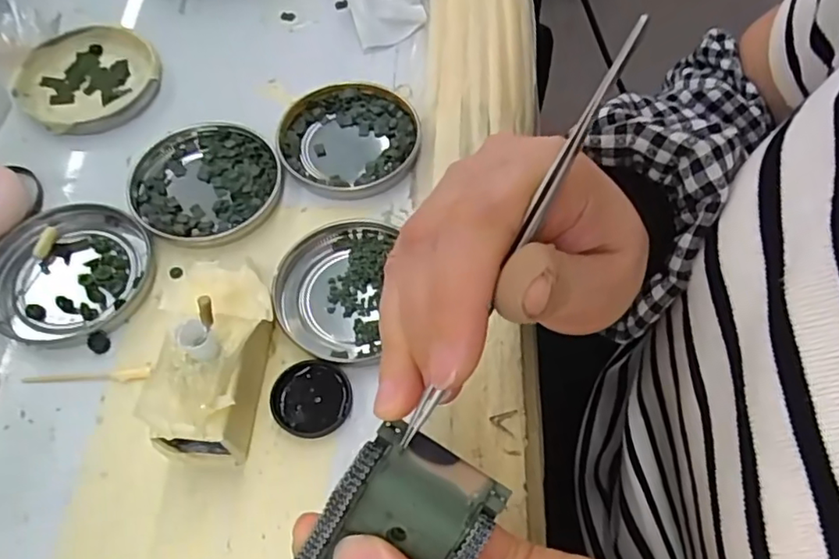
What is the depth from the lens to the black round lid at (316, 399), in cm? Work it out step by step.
Edge pixels: (269, 399), (352, 399)
True size across the line of sight ≈ 3.8 cm
Size in the image = 352 − 269 = 83 px
Focal length ≈ 600 px
Depth = focal length × true size / size in the image = 600 × 3.8 / 83 = 27.5 cm
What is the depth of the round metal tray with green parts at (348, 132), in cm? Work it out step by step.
Edge pixels: (277, 140), (419, 140)
True size across the line of sight ≈ 8.1 cm
Size in the image = 419 − 277 = 142 px
Depth = focal length × true size / size in the image = 600 × 8.1 / 142 = 34.2 cm
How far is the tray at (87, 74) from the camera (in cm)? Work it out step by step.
Edge pixels: (14, 80), (161, 80)
True size across the line of sight ≈ 8.8 cm
Size in the image = 161 − 14 = 147 px
Depth = focal length × true size / size in the image = 600 × 8.8 / 147 = 35.9 cm
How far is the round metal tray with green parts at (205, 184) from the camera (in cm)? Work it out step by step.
Edge pixels: (128, 184), (282, 184)
True size across the line of sight ≈ 8.4 cm
Size in the image = 282 − 128 = 154 px
Depth = focal length × true size / size in the image = 600 × 8.4 / 154 = 32.7 cm
